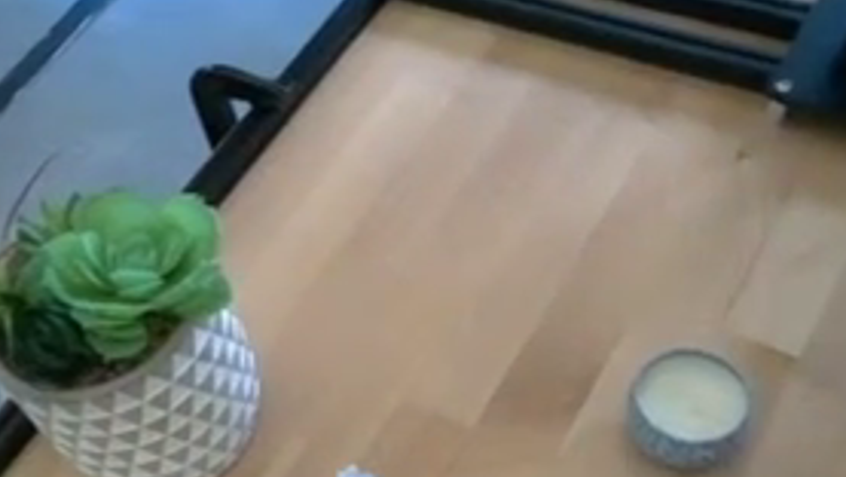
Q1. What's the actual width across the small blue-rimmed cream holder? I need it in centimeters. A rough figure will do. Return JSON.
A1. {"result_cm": 6}

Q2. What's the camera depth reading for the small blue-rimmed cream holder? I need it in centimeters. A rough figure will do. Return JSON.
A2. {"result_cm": 52}

